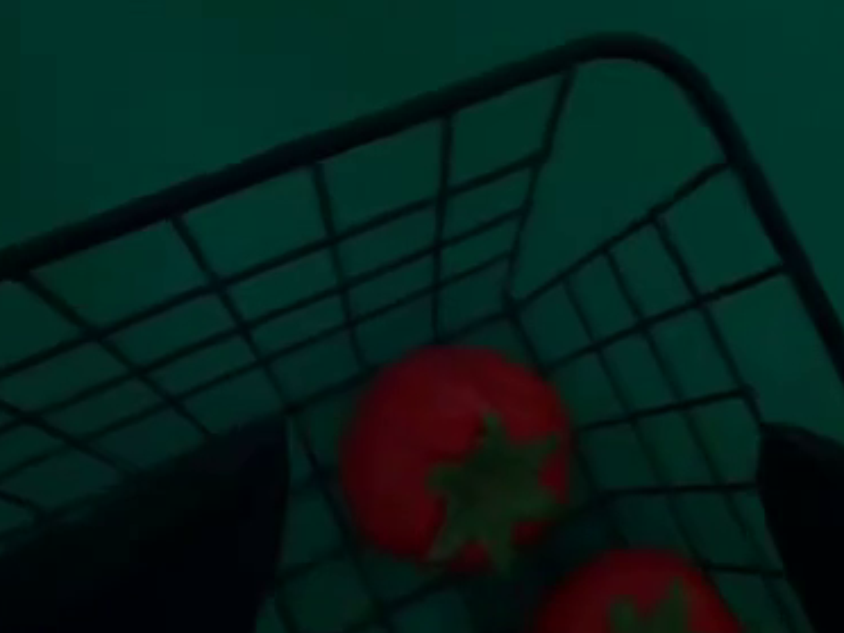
Operator: Determine the physical width of the red tomato seen at [459, 432]. Tell me briefly.
Robot: Somewhere near 6.3 cm.
